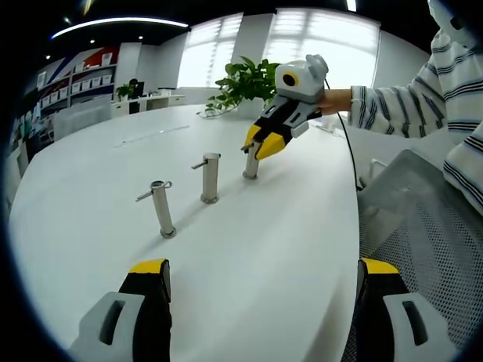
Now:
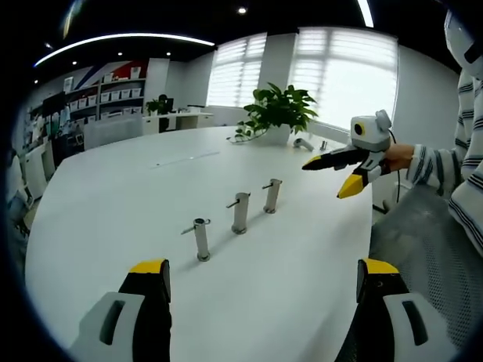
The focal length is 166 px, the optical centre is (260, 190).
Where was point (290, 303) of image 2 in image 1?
[280, 283]
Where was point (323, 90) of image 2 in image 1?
hidden
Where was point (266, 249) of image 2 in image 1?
[243, 219]
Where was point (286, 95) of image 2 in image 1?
[259, 69]
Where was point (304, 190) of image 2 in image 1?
[281, 158]
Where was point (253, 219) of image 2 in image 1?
[226, 187]
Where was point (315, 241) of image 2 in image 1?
[299, 209]
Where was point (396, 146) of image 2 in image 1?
moved
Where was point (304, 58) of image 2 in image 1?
[281, 38]
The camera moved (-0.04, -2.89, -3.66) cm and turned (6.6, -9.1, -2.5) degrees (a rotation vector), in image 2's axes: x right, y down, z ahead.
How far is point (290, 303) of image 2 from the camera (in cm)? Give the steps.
In image 1: (280, 283)
Lens distortion: too large to triangulate
Depth: about 16.1 cm
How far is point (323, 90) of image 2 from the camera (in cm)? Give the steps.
In image 1: hidden, so can't triangulate
Depth: about 206.8 cm
